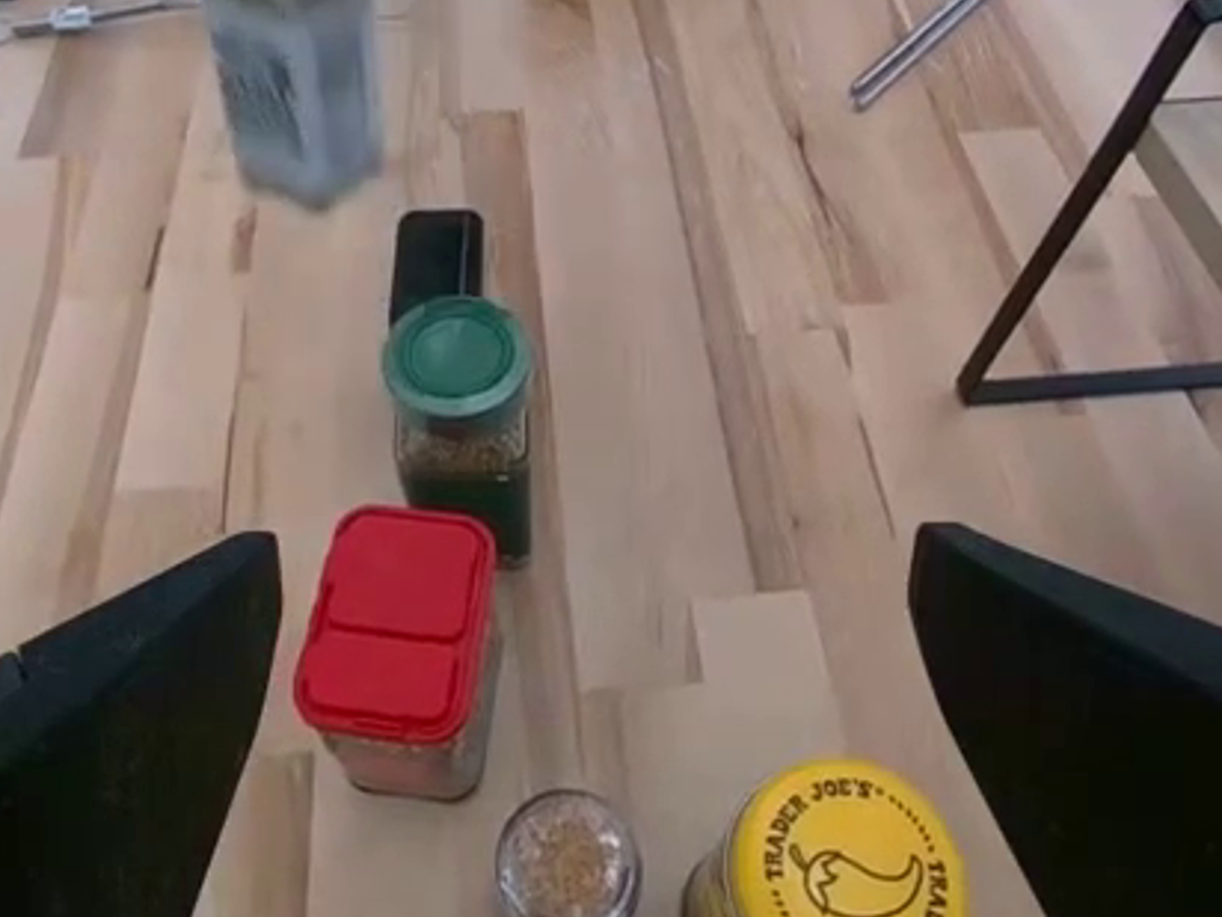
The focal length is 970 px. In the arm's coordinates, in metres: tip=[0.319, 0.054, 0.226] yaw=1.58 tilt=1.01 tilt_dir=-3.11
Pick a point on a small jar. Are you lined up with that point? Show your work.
Small jar: pixel (567, 868)
Where the gripper would land if lowered vertically: (575, 890)
Offset right in the picture ≈ -0.001 m
Offset up in the picture ≈ 0.005 m
Picture right, in the arm's axes = (cos(yaw), sin(yaw)) = (cos(1.58), sin(1.58)) = (-0.009, 1.000)
Picture up, in the arm's axes = (-sin(yaw), cos(yaw)) = (-1.000, -0.009)
Move = offset right × picture right + offset up × picture up = -0.001 × (-0.009, 1.000) + 0.005 × (-1.000, -0.009) = (-0.005, -0.001) m
Goal = tip + move = (0.319, 0.054) + (-0.005, -0.001) = (0.314, 0.053) m
Length of the move = √((-0.005)² + (-0.001)²) = 0.005 m
Lined up (within 0.02 m)? 0.005 < 0.02, so yes
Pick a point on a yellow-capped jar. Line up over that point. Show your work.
Yellow-capped jar: pixel (831, 865)
Where the gripper would land if lowered vertically: (575, 890)
Offset right in the picture ≈ 0.054 m
Offset up in the picture ≈ -0.005 m (measured in the arm's xy plane; from this camera angle, the point appears above the landing spot)
Picture right, in the arm's axes = (cos(yaw), sin(yaw)) = (cos(1.58), sin(1.58)) = (-0.009, 1.000)
Picture up, in the arm's axes = (-sin(yaw), cos(yaw)) = (-1.000, -0.009)
Move = offset right × picture right + offset up × picture up = 0.054 × (-0.009, 1.000) + (-0.005) × (-1.000, -0.009) = (0.005, 0.054) m
Goal = tip + move = (0.319, 0.054) + (0.005, 0.054) = (0.324, 0.108) m
Length of the move = √(0.005² + 0.054²) = 0.054 m
Lined up before moving (within 0.02 m)? 0.054 ≥ 0.02, so no
